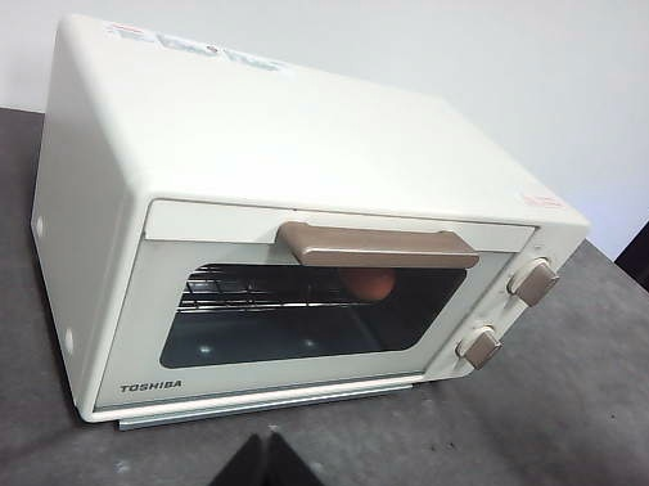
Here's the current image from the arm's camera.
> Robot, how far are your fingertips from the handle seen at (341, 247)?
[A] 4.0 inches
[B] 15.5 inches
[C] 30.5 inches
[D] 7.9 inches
D
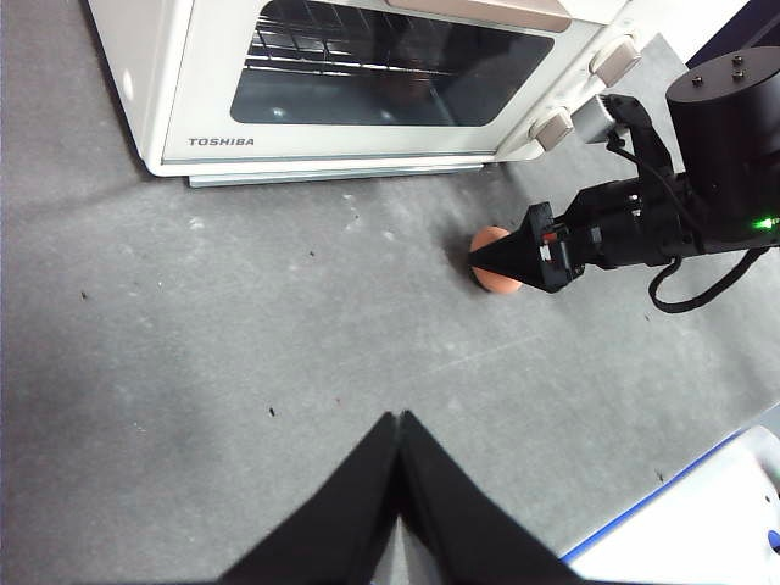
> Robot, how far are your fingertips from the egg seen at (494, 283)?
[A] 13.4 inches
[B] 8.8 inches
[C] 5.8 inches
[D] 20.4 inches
A
